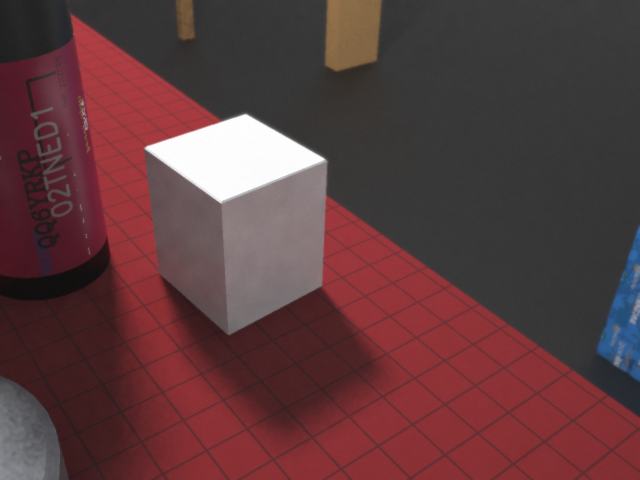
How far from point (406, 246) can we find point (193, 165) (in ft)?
5.737

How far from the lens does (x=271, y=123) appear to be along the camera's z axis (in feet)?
8.808

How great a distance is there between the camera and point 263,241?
0.342 meters

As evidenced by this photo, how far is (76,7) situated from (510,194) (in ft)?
8.449

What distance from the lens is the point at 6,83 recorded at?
0.309 m

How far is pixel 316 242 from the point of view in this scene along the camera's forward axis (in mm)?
370

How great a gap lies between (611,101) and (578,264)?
4.033ft

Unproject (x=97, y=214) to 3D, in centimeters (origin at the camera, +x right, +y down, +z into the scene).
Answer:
(-11.7, -1.3, 37.8)

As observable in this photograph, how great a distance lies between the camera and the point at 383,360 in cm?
34.6

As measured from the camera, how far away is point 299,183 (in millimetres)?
341

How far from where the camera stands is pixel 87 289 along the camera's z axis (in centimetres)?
38.3

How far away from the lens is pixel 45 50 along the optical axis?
0.313 metres

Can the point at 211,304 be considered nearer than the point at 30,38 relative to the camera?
No

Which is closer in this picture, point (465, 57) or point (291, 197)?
point (291, 197)

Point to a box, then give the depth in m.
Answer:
(238, 219), 0.324 m

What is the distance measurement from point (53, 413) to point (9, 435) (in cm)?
5.4

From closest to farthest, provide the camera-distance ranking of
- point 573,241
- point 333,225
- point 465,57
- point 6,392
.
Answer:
point 6,392
point 333,225
point 573,241
point 465,57

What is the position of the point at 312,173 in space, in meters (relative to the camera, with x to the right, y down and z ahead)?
(-0.004, -0.032, 0.344)
